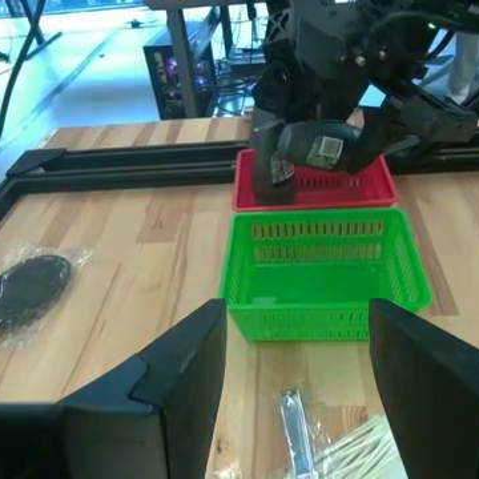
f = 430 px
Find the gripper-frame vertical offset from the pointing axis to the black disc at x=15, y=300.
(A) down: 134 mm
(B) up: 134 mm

A

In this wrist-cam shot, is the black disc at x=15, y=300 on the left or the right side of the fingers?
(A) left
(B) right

A

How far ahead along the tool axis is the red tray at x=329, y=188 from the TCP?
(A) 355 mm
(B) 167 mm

A

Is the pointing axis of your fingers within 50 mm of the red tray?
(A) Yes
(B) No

B

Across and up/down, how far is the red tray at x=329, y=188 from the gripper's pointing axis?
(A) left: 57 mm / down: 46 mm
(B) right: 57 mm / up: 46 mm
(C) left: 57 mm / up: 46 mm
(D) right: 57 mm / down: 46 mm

D

